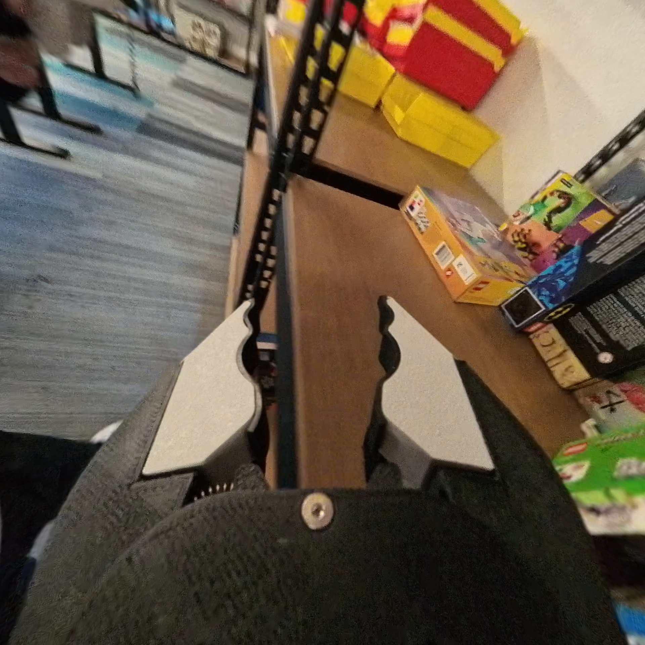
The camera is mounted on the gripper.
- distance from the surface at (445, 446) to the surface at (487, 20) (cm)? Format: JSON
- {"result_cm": 108.4}
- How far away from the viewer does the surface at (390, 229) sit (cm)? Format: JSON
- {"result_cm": 39.3}
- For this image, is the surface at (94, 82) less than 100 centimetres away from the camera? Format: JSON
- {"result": false}
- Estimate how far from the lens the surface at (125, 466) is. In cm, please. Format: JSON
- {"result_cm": 6.1}
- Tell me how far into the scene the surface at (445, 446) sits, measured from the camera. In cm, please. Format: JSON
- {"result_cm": 6.5}
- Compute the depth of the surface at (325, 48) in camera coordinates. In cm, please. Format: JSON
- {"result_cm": 27.2}
